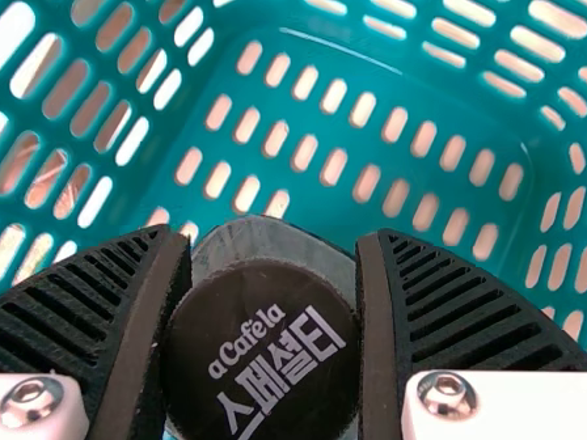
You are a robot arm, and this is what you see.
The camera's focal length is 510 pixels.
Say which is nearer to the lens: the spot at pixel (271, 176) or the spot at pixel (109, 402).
The spot at pixel (109, 402)
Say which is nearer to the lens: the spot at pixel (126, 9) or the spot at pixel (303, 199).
The spot at pixel (126, 9)
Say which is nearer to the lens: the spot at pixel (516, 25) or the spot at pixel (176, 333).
The spot at pixel (176, 333)
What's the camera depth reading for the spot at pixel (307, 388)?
96 millimetres
